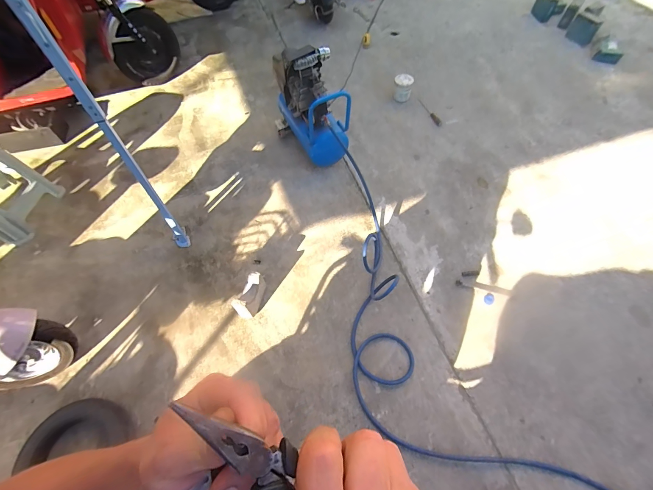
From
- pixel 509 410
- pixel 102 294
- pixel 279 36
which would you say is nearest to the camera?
pixel 509 410

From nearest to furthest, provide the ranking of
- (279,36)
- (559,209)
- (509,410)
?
(509,410) → (559,209) → (279,36)

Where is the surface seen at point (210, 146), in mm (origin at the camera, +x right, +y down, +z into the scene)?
(-633, -534, 1698)

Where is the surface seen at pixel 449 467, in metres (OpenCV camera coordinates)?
(0.410, 0.742, 1.040)

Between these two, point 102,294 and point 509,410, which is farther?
point 102,294

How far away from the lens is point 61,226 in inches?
58.13

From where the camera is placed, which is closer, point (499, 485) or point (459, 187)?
point (499, 485)

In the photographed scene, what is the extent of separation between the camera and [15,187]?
4.919ft

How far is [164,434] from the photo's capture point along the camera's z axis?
0.20 meters

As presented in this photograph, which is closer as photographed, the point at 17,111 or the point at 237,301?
the point at 237,301

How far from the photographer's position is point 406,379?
3.817 ft

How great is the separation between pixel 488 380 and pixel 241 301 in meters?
0.97

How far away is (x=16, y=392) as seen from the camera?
112.9 centimetres

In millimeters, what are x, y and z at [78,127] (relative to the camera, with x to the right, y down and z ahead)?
(-1309, -620, 1646)

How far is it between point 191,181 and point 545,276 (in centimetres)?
171.2

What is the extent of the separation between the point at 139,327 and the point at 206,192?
694 millimetres

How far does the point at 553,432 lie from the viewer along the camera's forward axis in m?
1.07

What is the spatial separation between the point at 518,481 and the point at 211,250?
1427mm

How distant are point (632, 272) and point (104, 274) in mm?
2279

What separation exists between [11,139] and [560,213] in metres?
2.70

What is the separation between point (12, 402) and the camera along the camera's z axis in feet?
3.64

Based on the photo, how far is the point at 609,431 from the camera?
1.03m

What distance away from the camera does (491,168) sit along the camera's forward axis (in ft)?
5.33
